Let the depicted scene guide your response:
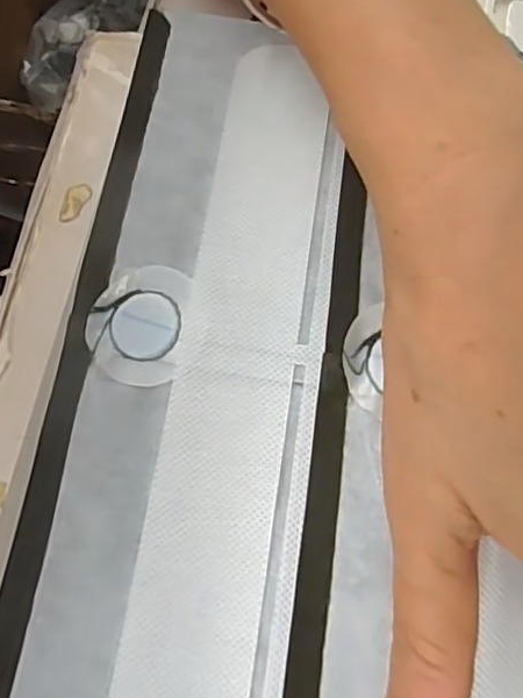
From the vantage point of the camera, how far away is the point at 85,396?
8.66 inches

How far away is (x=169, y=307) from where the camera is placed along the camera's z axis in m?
0.222

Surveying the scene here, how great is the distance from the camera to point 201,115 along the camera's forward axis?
22.8 cm

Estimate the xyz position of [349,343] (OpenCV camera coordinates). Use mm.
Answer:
(27, -4, 209)

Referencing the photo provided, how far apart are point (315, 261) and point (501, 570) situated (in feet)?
0.338

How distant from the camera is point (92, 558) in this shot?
0.705ft

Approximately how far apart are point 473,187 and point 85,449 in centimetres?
14.0

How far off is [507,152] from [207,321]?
113mm

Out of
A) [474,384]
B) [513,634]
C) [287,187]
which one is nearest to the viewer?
[474,384]

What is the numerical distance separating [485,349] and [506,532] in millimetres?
40

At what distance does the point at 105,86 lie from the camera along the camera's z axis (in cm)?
23.4

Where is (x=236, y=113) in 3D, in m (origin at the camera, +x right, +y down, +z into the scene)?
(-0.009, -0.085, 0.227)

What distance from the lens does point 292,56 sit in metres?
0.226

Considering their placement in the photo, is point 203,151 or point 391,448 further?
point 203,151

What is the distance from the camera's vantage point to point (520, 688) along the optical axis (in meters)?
0.202

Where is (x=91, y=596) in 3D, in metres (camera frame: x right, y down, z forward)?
(-0.046, 0.063, 0.214)

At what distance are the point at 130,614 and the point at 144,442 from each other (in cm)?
4.4

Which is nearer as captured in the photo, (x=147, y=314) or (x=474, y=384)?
(x=474, y=384)

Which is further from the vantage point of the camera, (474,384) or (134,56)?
(134,56)

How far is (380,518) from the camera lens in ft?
0.682

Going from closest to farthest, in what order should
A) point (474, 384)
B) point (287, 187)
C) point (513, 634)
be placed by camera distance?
point (474, 384) < point (513, 634) < point (287, 187)

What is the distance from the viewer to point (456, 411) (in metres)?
0.151

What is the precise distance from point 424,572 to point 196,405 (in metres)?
0.084
